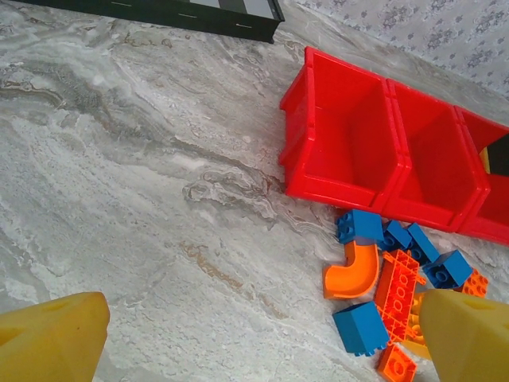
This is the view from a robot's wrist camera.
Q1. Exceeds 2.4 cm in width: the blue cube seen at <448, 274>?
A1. Yep

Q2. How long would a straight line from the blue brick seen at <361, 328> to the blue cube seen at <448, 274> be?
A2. 15.2 cm

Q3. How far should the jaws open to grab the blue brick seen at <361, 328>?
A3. 4.3 cm

